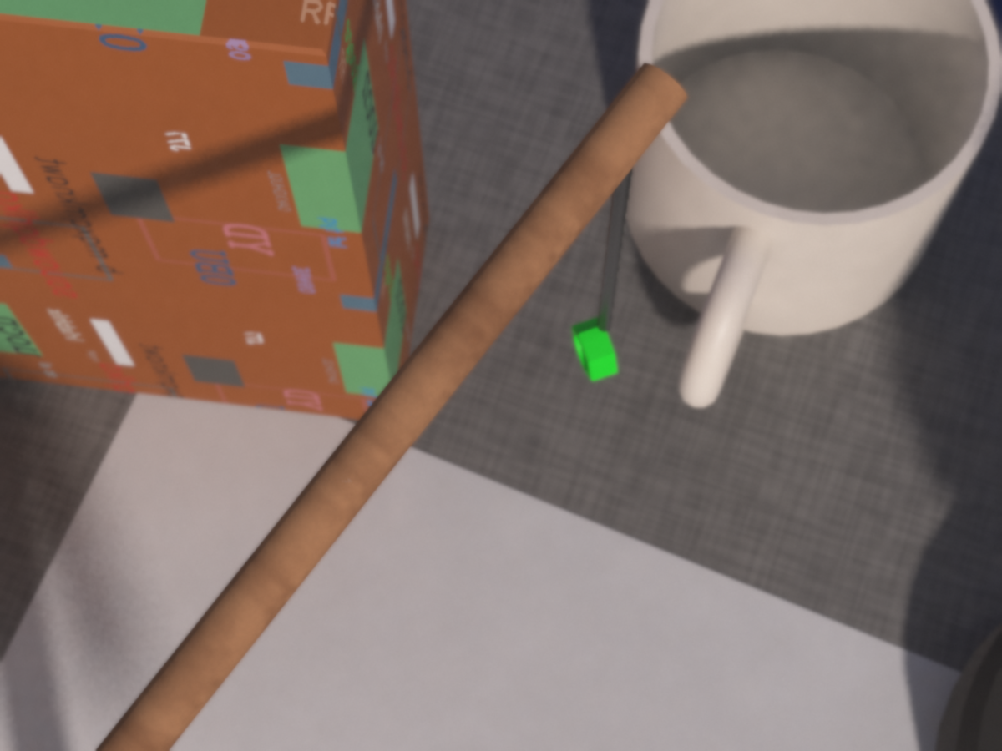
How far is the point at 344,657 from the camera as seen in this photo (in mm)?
495

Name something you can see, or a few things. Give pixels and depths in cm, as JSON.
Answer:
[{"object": "mug", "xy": [807, 147], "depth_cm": 53.4}]

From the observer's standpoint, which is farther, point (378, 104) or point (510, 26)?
point (510, 26)

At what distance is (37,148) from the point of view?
1.209 ft

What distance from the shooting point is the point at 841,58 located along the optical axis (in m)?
0.54

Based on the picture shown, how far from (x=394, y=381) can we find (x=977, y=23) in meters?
0.25

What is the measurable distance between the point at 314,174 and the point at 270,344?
0.11m

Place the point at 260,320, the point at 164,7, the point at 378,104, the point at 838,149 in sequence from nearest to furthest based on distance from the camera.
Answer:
the point at 164,7
the point at 378,104
the point at 260,320
the point at 838,149

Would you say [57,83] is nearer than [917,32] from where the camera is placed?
Yes

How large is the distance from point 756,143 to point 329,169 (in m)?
0.20

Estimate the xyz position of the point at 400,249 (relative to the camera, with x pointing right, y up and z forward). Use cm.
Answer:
(-2.4, 3.0, 46.6)

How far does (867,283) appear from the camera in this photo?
0.49 metres

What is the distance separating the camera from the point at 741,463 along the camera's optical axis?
1.675 feet

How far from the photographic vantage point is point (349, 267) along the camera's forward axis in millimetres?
407

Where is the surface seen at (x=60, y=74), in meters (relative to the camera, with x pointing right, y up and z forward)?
(-0.075, 0.051, 0.336)

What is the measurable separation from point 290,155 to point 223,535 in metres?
0.17

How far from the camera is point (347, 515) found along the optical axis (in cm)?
26.9

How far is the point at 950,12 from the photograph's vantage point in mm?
480
